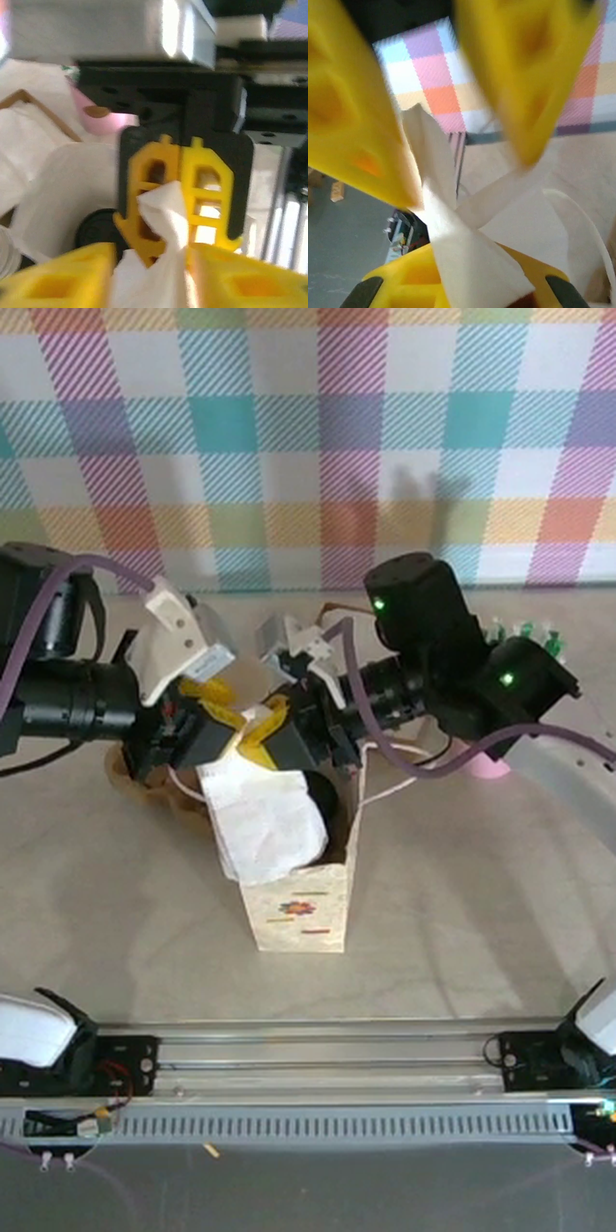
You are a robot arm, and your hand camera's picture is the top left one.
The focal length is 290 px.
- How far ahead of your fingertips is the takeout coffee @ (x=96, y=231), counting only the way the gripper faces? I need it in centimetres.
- 23 cm
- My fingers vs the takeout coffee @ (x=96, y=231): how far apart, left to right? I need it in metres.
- left 0.07 m
